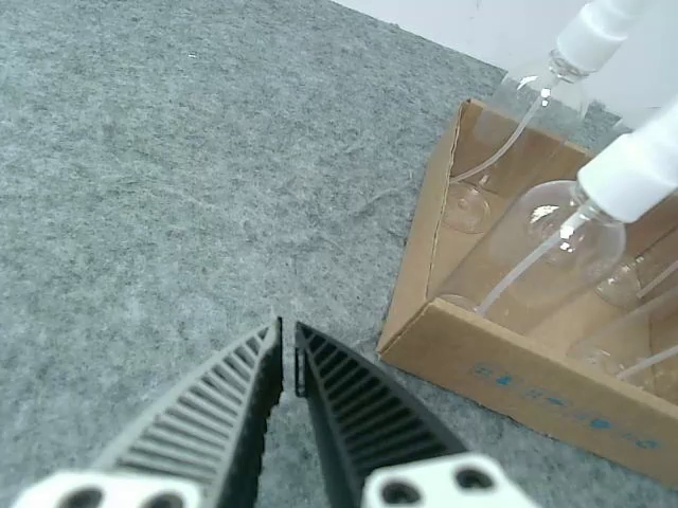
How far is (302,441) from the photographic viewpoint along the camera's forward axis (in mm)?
193

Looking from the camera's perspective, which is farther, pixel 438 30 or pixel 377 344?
pixel 438 30

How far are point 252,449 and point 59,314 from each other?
139 millimetres

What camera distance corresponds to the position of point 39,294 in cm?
19.6

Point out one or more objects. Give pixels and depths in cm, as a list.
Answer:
- box (509, 370): 19.4 cm

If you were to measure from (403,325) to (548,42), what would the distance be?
1.121 feet

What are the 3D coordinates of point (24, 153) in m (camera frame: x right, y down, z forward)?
(-0.152, -0.049, 0.233)

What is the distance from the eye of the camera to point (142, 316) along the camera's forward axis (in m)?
0.203

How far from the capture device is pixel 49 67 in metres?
0.271

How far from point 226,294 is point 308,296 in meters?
0.039

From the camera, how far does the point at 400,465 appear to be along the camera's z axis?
7.8 cm

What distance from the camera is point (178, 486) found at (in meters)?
0.070

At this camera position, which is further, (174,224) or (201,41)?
(201,41)

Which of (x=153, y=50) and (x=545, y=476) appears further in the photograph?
(x=153, y=50)

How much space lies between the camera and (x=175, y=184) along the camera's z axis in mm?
249

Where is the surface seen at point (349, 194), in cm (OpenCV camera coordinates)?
(0.6, -3.6, 28.1)

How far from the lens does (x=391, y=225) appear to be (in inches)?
10.88

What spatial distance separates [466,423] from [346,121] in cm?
20.2
